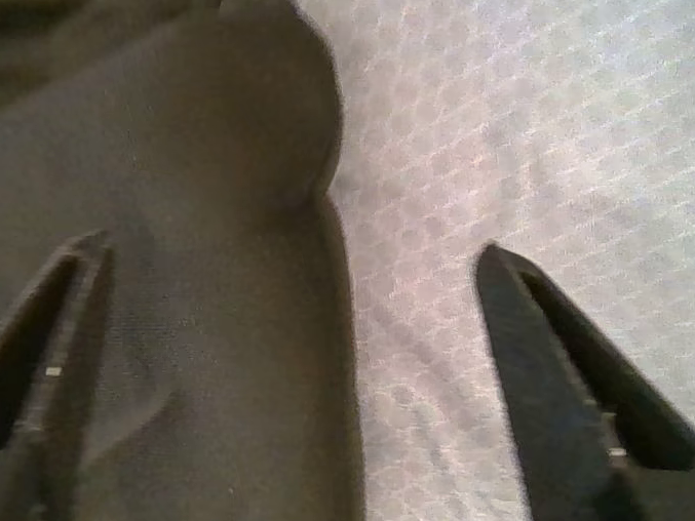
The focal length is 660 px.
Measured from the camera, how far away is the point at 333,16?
18.5 centimetres

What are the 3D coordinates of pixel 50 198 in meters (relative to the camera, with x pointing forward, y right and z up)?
(0.145, -0.069, 0.015)

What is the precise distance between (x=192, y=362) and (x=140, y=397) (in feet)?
0.065

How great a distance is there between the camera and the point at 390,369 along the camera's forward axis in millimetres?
195

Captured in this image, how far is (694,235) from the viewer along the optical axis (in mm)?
194

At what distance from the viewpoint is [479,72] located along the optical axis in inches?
7.42

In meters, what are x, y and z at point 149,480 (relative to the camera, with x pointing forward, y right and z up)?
(0.166, -0.052, -0.058)

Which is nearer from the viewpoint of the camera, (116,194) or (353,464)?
(116,194)

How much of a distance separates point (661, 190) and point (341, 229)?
0.088 m

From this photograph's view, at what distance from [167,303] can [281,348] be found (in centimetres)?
2.9

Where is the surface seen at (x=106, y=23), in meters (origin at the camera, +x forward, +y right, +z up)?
(0.159, -0.060, 0.060)

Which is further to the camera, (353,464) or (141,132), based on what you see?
(353,464)

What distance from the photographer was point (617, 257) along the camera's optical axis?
0.194 metres

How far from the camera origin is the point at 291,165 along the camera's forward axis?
0.151 meters

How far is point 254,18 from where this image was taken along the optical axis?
0.146 metres

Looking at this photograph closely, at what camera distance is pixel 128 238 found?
5.68 inches

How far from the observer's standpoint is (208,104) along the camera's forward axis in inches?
5.42

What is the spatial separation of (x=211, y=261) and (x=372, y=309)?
64 mm

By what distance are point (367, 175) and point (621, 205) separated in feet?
0.225

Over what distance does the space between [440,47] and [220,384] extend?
0.355 ft

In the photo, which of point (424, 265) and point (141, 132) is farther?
point (424, 265)
